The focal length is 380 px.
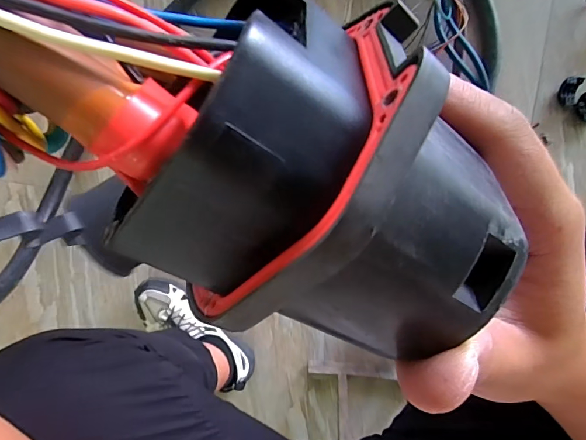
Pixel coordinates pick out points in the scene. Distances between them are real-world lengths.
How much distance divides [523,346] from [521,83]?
0.850m

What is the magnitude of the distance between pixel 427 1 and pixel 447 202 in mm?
819

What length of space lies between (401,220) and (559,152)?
919 mm

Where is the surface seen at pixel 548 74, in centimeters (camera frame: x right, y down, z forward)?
(53.0, -30.3, 78.0)

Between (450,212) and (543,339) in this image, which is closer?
(450,212)

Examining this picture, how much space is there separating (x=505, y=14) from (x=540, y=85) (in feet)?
0.575

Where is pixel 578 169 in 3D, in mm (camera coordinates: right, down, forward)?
(595, -106, 790)

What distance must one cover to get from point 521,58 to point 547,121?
14.4 cm

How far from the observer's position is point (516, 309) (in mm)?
123

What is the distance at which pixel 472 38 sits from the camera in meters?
0.788

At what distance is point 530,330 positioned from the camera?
0.122 metres

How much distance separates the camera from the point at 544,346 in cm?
12.3

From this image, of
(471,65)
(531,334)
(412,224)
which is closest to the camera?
(412,224)

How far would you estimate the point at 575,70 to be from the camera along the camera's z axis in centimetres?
78.3

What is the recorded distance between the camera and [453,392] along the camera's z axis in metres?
0.080

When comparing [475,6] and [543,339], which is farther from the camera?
[475,6]

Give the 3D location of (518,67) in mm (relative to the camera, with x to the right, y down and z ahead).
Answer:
(478, -322, 796)

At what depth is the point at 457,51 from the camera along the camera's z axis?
0.754m

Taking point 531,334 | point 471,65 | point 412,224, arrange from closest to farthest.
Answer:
point 412,224
point 531,334
point 471,65

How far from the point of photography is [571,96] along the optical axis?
0.783 meters

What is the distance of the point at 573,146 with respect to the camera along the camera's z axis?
31.11 inches

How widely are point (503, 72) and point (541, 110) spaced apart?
112 millimetres

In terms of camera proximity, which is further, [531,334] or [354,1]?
[354,1]
